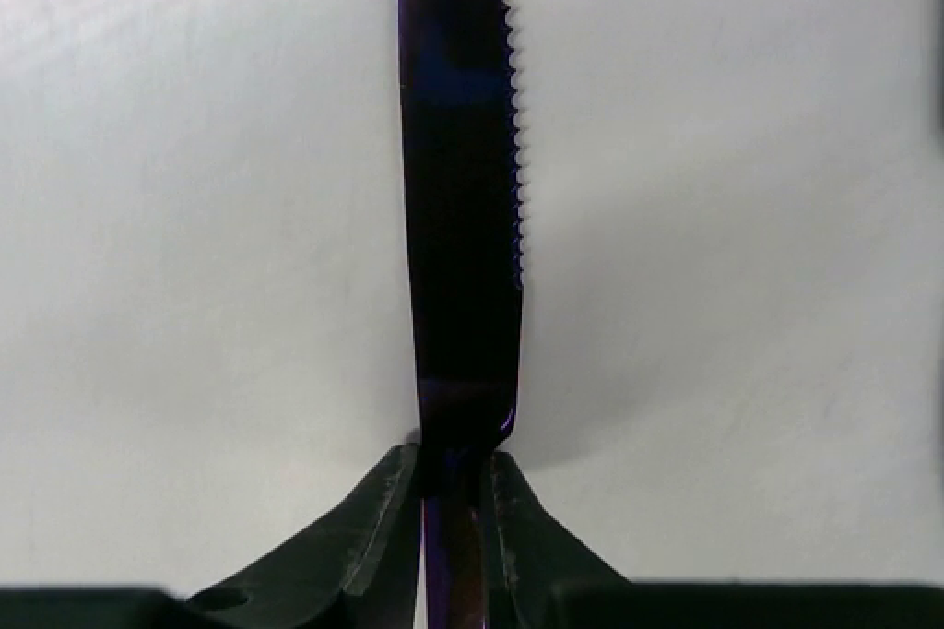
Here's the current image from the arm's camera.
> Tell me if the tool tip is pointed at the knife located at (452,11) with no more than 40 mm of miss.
no
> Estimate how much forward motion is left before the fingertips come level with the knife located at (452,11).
approx. 0.029 m
